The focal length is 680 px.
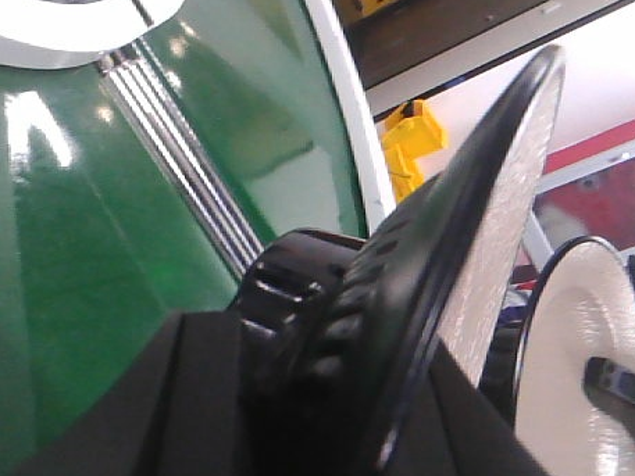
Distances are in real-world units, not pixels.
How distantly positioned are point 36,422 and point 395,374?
0.376 meters

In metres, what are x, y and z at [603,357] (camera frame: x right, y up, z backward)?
(0.180, -0.075, -0.447)

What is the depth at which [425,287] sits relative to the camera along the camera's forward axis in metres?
0.086

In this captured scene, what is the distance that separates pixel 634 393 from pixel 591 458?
0.049 m

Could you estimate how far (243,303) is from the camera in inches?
6.08

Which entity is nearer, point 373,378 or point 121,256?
point 373,378

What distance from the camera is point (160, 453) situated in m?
0.084

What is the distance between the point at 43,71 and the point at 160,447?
49.9 cm

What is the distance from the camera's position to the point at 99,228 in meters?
0.522

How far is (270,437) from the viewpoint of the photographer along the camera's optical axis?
9.9 centimetres

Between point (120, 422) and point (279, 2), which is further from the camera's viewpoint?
point (279, 2)

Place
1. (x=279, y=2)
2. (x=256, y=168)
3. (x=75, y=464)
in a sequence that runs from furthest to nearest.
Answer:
1. (x=279, y=2)
2. (x=256, y=168)
3. (x=75, y=464)

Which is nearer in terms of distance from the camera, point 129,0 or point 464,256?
point 464,256

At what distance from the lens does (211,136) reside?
768 mm

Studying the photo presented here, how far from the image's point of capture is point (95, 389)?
453mm

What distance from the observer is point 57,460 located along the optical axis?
78 millimetres

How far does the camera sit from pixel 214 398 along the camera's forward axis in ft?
0.309

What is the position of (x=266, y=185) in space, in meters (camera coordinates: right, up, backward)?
(-0.063, 0.065, -0.840)

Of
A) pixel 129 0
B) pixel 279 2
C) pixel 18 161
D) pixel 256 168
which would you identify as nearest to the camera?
pixel 18 161

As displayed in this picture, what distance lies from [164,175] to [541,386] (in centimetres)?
38.5

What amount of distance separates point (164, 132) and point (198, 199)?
72 mm

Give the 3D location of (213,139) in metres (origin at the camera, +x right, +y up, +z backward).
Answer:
(-0.118, 0.112, -0.770)

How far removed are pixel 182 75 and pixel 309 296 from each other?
66.1 centimetres
